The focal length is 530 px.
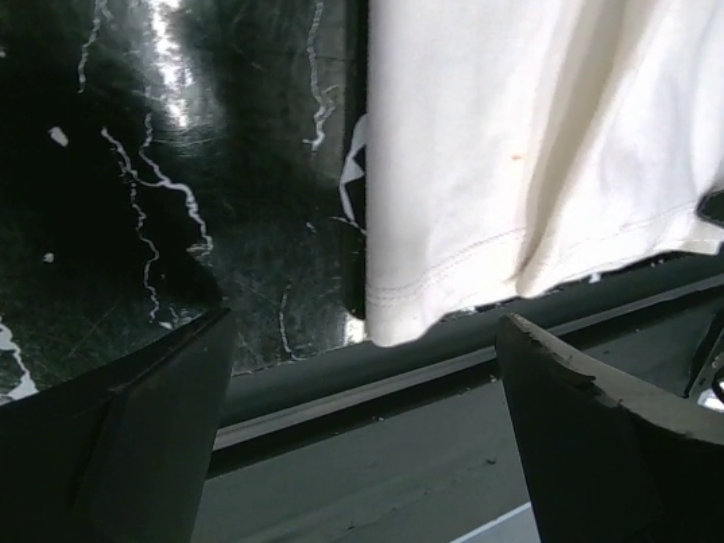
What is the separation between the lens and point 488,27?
0.148 meters

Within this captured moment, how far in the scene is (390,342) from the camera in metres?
0.176

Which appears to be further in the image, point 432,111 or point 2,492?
point 432,111

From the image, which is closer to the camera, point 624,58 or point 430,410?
point 624,58

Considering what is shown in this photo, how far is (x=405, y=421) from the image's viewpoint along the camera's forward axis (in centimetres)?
22.7

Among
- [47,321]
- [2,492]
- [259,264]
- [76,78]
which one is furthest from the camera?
[259,264]

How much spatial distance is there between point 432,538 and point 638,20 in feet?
0.869

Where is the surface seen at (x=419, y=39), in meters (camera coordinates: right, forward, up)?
(0.015, 0.138, 0.062)

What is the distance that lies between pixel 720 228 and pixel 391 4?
0.219 metres

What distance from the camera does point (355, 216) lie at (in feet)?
0.539

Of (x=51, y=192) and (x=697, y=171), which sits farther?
(x=697, y=171)

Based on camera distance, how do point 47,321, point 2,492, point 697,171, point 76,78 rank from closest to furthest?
point 2,492 < point 76,78 < point 47,321 < point 697,171

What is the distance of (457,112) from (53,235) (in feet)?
0.373

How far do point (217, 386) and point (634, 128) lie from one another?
171mm

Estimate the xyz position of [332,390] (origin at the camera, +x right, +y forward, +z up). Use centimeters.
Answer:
(-1.1, 20.4, -4.6)

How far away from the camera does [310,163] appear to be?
0.487 feet

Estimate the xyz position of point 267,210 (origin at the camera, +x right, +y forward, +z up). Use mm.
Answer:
(-27, 149, 17)

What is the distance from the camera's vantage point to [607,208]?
20.1cm

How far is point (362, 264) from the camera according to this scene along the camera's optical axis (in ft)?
0.575

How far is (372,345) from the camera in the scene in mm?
206

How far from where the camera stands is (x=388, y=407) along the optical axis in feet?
0.727

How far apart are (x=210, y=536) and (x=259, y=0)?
18.6 cm

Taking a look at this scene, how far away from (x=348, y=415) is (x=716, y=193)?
20.1cm
